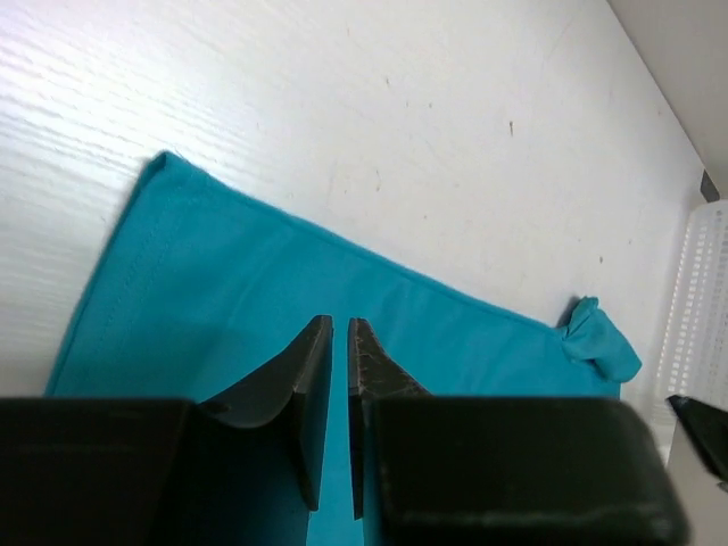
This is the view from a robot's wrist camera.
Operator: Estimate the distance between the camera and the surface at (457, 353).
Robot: Around 31 centimetres.
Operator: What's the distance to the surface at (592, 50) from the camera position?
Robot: Around 39 centimetres.
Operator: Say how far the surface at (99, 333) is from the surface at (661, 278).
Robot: Around 63 centimetres.
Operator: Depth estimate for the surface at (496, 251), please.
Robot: Around 34 centimetres.
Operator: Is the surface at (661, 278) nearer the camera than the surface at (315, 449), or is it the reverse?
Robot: The surface at (315, 449).
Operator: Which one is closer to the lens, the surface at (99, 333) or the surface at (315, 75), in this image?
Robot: The surface at (99, 333).
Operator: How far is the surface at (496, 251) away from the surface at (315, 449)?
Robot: Around 25 centimetres.
